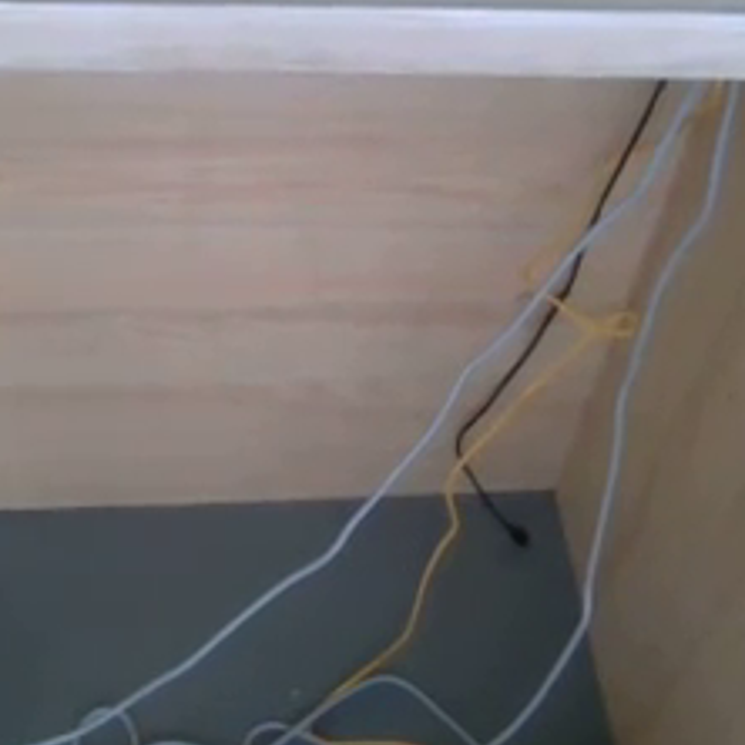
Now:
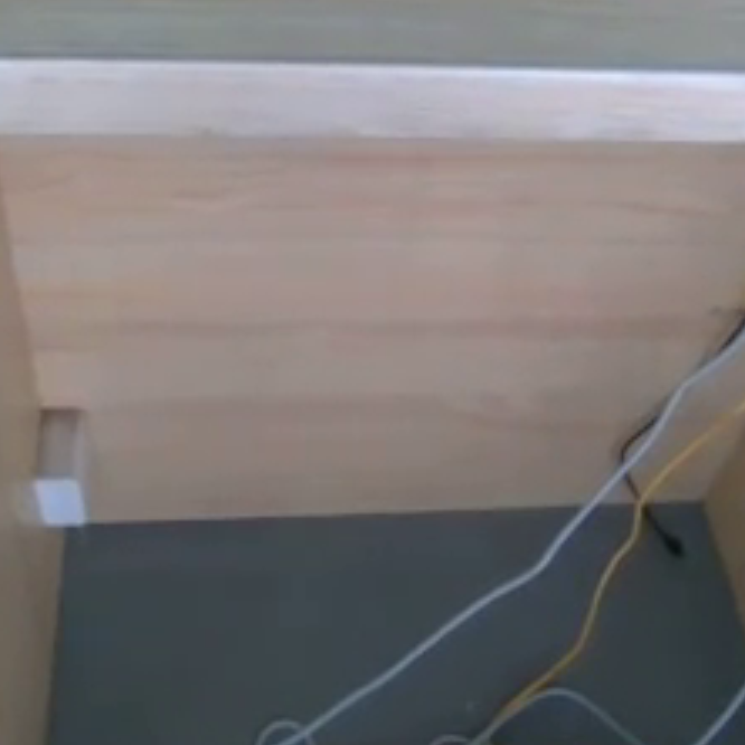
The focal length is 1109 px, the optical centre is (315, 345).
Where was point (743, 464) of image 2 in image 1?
[578, 453]
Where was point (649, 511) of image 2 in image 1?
[489, 501]
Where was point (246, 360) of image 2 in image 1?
[56, 345]
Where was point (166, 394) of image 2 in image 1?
out of view
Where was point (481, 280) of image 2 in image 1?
[279, 264]
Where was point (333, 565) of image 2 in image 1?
[169, 551]
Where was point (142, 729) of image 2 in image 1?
out of view
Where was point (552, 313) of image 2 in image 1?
[358, 299]
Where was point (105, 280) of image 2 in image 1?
out of view
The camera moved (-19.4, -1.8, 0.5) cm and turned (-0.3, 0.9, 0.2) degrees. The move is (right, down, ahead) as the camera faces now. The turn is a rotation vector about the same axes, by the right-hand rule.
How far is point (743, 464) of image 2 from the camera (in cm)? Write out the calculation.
Match in image 1: (578, 453)
Lens distortion: small
With the camera's turn undone = (578, 453) rotated by (0.3, -0.9, -0.2) degrees = (560, 446)
Disparity in x = 560 − 743 = -183 px
Pixels from centre = 560 − 315 = 245 px
Depth = (focal length × move right − pixels from centre × move ahead) ÷ disparity = (1109 × (-19.4) − 245 × 0.5) ÷ (-183) = (-21514.6 − 122.5) ÷ (-183) = -21637.1 ÷ (-183) = 118.2 cm
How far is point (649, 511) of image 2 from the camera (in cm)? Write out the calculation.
Match in image 1: (489, 501)
Lens distortion: small
With the camera's turn undone = (489, 501) rotated by (0.3, -0.9, -0.2) degrees = (472, 494)
Disparity in x = 472 − 649 = -177 px
Pixels from centre = 472 − 315 = 157 px
Depth = (focal length × move right − pixels from centre × move ahead) ÷ disparity = (1109 × (-19.4) − 157 × 0.5) ÷ (-177) = (-21514.6 − 78.5) ÷ (-177) = -21593.1 ÷ (-177) = 122.0 cm
